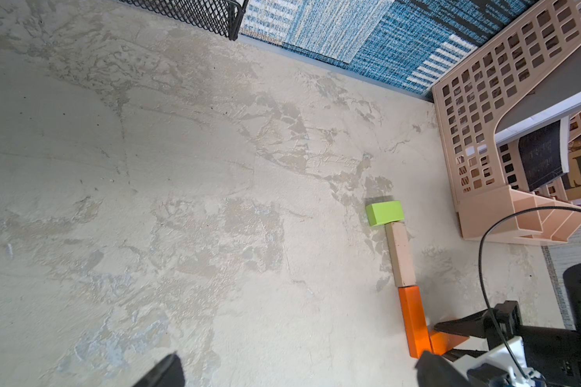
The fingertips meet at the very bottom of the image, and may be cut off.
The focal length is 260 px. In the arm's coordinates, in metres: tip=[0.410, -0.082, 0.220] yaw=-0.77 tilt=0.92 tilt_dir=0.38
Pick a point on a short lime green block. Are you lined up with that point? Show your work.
Short lime green block: pixel (383, 213)
Going straight down, the gripper lands at: (217, 338)
Gap right in the image ≈ 0.214 m
Gap up in the image ≈ 0.154 m
Image right, in the arm's axes = (cos(yaw), sin(yaw)) = (cos(-0.77), sin(-0.77)) = (0.718, -0.696)
Image up, in the arm's axes = (-sin(yaw), cos(yaw)) = (0.696, 0.718)
Move = gap right · image right + gap up · image up = 0.214 · (0.718, -0.696) + 0.154 · (0.696, 0.718) = (0.261, -0.038) m
Target = tip + move = (0.410, -0.082) + (0.261, -0.038) = (0.671, -0.120) m
Length of the move = √(0.261² + (-0.038)²) = 0.264 m
Lined up (within 0.02 m)? 0.264 ≥ 0.02, so no
